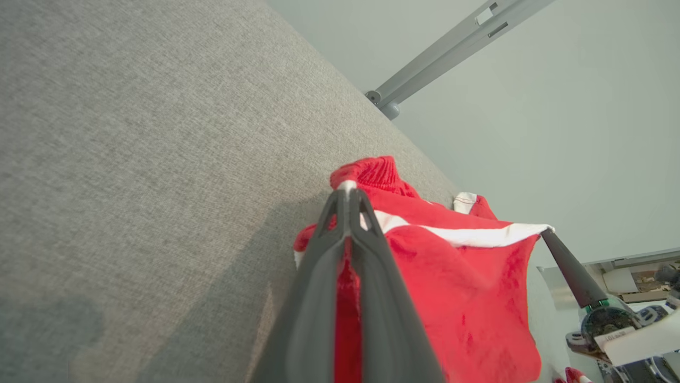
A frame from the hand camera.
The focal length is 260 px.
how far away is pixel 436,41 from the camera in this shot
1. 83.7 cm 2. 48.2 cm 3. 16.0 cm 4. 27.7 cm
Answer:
2
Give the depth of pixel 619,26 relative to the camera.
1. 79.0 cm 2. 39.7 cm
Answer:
2
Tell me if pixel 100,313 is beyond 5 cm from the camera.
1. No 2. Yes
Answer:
2
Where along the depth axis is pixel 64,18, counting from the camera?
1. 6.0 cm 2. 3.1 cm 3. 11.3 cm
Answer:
3
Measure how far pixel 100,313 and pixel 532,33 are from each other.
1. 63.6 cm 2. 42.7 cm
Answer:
1
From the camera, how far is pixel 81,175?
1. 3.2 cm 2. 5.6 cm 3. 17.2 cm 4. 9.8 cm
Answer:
4
